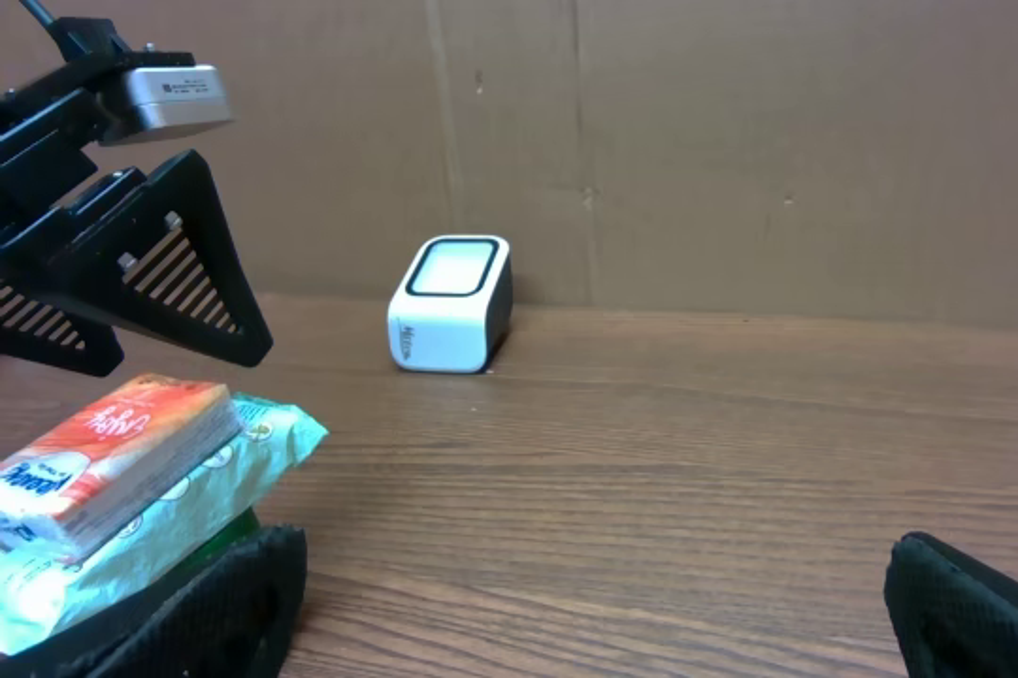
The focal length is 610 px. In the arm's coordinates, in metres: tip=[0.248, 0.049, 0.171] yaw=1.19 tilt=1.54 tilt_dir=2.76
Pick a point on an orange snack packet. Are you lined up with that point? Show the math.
Orange snack packet: pixel (82, 481)
Going straight down, the gripper lands: below the image
Offset right in the image ~ -0.181 m
Offset up in the image ~ 0.095 m
Image right, in the arm's axes = (cos(yaw), sin(yaw)) = (cos(1.19), sin(1.19)) = (0.372, 0.928)
Image up, in the arm's axes = (-sin(yaw), cos(yaw)) = (-0.928, 0.372)
Move = offset right * image right + offset up * image up = -0.181 * (0.372, 0.928) + 0.095 * (-0.928, 0.372) = (-0.155, -0.133) m
Target = tip + move = (0.248, 0.049) + (-0.155, -0.133) = (0.093, -0.084) m
Length of the move = sqrt((-0.155)**2 + (-0.133)**2) = 0.204 m
Lined up (within 0.02 m)? 0.204 >= 0.02, so no
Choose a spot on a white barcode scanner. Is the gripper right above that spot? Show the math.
White barcode scanner: pixel (449, 307)
Going straight down, the gripper lands: below the image
Offset right in the image ~ -0.131 m
Offset up in the image ~ 0.398 m
Image right, in the arm's axes = (cos(yaw), sin(yaw)) = (cos(1.19), sin(1.19)) = (0.372, 0.928)
Image up, in the arm's axes = (-sin(yaw), cos(yaw)) = (-0.928, 0.372)
Move = offset right * image right + offset up * image up = -0.131 * (0.372, 0.928) + 0.398 * (-0.928, 0.372) = (-0.418, 0.026) m
Target = tip + move = (0.248, 0.049) + (-0.418, 0.026) = (-0.170, 0.075) m
Length of the move = sqrt((-0.418)**2 + 0.026**2) = 0.419 m
Lined up (within 0.02 m)? 0.419 >= 0.02, so no
